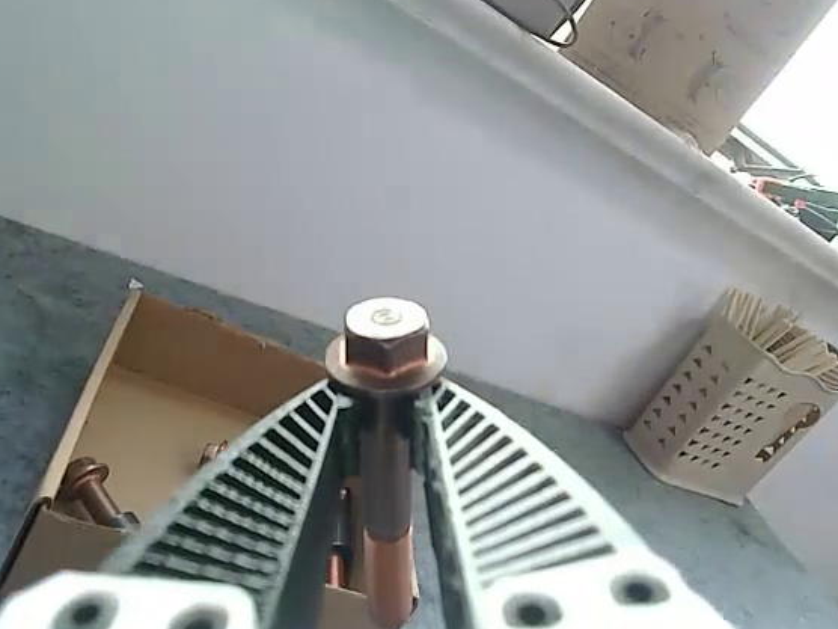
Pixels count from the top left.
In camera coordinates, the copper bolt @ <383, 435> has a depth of 123 mm.
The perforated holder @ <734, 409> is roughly 118 mm across.
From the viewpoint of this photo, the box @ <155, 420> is 358 mm away.
